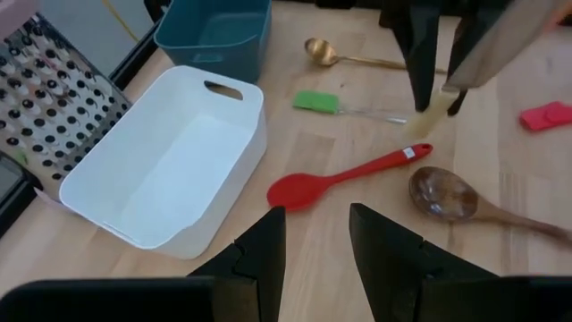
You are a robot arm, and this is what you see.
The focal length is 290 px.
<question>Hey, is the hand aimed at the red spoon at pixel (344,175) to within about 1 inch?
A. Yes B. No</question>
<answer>B</answer>
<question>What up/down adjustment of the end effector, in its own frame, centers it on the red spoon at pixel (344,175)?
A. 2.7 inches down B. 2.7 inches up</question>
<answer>A</answer>
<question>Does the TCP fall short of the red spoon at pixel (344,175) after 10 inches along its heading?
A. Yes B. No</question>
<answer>B</answer>
